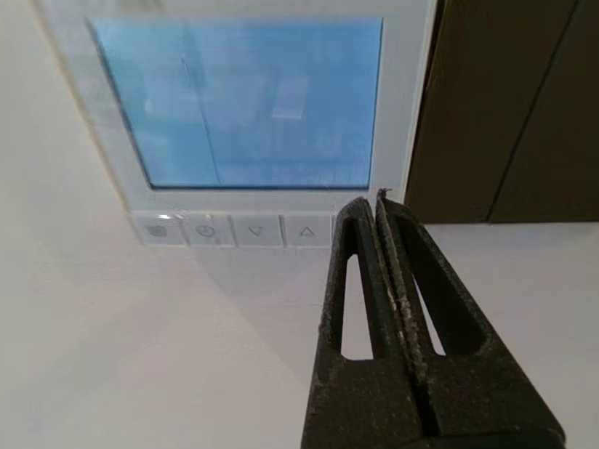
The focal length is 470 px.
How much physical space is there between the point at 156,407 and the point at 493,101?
27.9 centimetres

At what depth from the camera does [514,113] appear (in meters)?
0.12

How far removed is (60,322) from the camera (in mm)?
239

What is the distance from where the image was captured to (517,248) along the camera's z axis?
181 mm

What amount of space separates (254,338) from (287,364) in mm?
29

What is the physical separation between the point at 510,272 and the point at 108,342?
0.20m

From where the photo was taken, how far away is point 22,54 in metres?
0.14

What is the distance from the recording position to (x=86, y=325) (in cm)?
23.9

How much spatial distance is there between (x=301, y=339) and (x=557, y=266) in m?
0.12

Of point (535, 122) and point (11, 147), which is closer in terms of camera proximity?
point (535, 122)

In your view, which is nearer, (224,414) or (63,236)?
(63,236)

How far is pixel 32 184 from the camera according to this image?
0.17 m

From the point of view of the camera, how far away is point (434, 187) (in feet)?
0.47

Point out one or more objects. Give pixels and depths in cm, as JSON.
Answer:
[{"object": "dark glossy plate", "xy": [532, 95], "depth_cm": 12.1}]

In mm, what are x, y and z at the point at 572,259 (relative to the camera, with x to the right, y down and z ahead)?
(111, 14, 187)

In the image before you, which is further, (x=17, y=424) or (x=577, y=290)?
(x=17, y=424)

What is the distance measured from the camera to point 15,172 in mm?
168

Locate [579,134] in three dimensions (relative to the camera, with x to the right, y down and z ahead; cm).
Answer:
(7.9, -2.5, 13.0)
